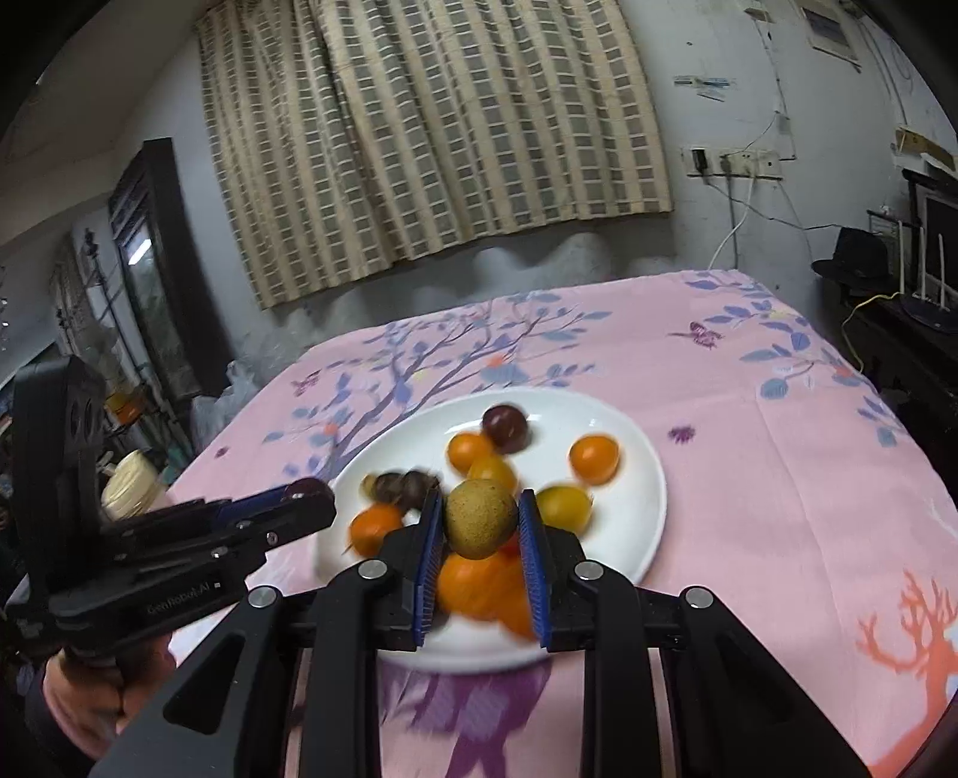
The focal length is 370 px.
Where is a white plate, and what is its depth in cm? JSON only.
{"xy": [623, 533], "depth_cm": 21.3}
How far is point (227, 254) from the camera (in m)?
1.19
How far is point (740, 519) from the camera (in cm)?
19.0
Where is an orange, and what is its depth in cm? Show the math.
Pixel: (593, 455)
Edge pixels: (594, 435), (594, 485)
Size in pixels = 485 − 435 = 50 px
Actual size ≈ 3.6 cm
Depth = focal length × actual size / size in pixels = 370 × 3.6 / 50 = 26.6 cm
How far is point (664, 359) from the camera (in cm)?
37.5
